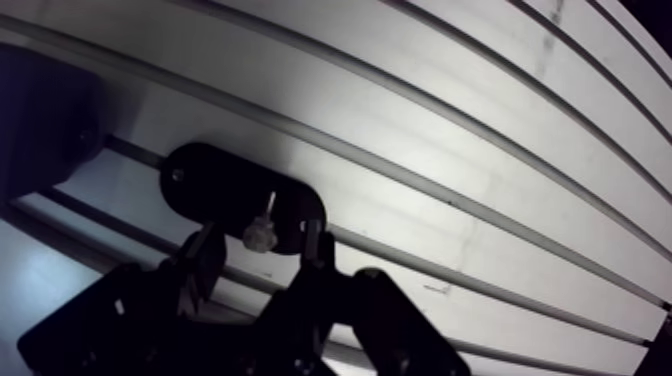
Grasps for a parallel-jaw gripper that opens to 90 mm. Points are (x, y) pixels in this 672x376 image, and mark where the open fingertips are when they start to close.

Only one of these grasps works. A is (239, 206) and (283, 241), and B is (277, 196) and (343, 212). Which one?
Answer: A

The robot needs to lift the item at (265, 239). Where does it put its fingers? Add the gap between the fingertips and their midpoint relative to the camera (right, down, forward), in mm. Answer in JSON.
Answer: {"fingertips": [[230, 213], [296, 226]], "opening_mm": 37, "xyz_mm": [-37, 12, 208]}

